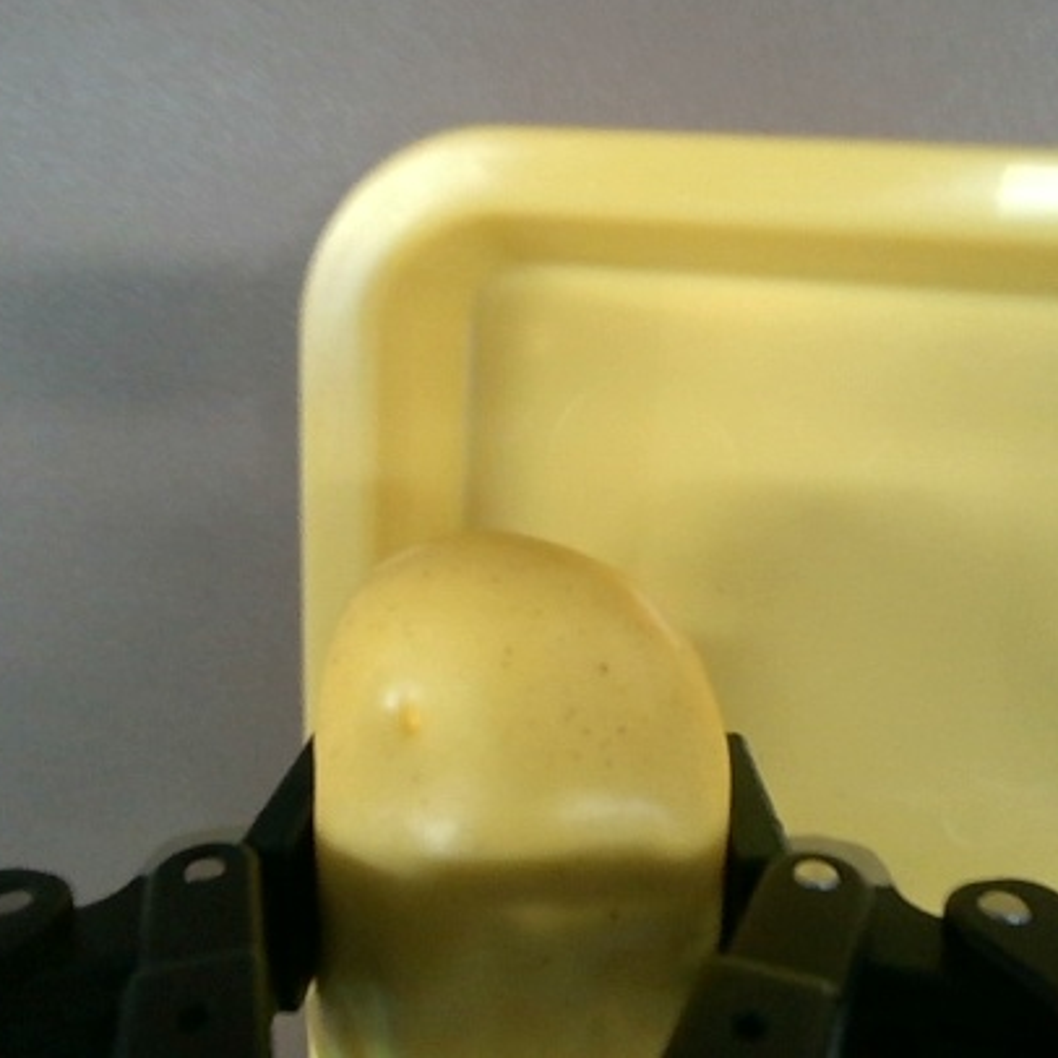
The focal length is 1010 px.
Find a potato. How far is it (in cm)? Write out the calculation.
Position in the image: (525, 772)
Edges: (315, 795), (727, 798)
Size in pixels = √((727 - 315)² + (798 - 795)²) = 412 px
Physical size ≈ 5.3 cm
Distance = focal length · physical size / size in pixels = 1010 · 5.3 / 412 = 13.0 cm
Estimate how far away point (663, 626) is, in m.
0.143
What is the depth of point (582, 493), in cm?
21.5
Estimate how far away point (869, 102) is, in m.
0.190
